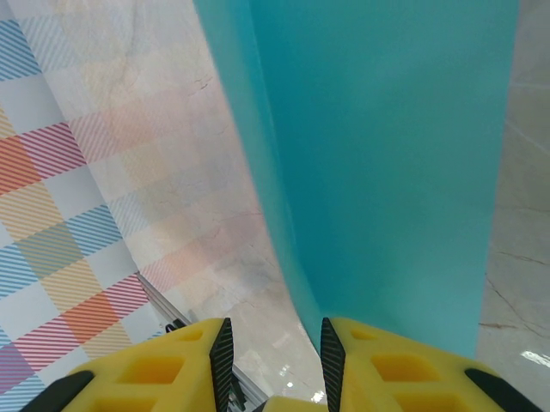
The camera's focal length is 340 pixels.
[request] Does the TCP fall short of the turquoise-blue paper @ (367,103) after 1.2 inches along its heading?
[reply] yes
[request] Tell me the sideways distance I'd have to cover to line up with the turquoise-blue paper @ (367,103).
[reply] right 31 millimeters
